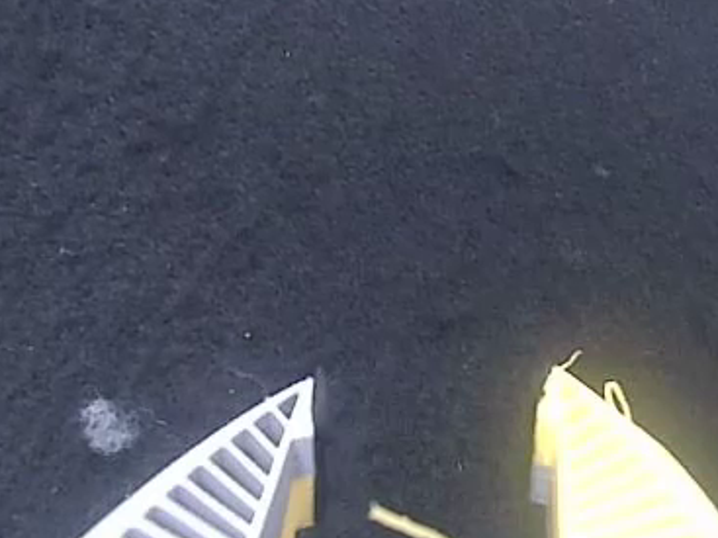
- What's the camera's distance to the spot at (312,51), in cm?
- 24 cm
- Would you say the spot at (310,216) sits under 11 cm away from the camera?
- No
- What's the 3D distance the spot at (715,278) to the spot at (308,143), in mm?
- 116 mm
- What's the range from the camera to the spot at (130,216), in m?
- 0.20 m
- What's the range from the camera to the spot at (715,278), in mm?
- 239 mm
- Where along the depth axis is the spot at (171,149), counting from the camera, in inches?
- 8 in
